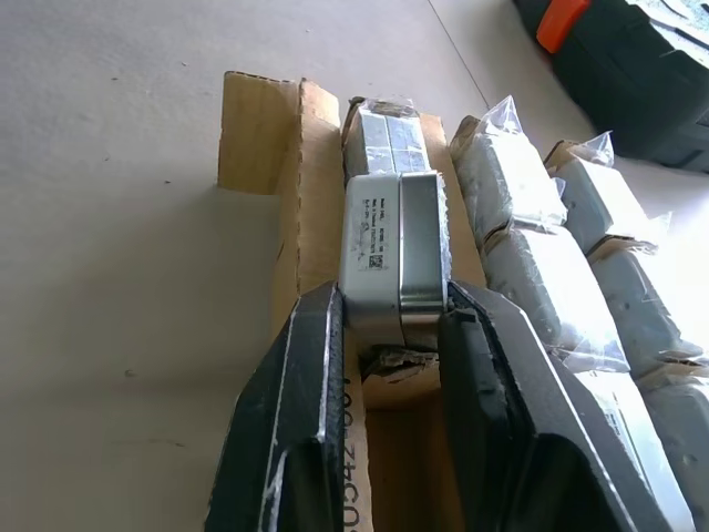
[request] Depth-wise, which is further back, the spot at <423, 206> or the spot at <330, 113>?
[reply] the spot at <330, 113>
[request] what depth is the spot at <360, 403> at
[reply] 4.0 in
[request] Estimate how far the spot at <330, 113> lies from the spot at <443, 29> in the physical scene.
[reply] 8.2 in
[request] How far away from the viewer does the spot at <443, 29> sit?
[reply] 12.2 in
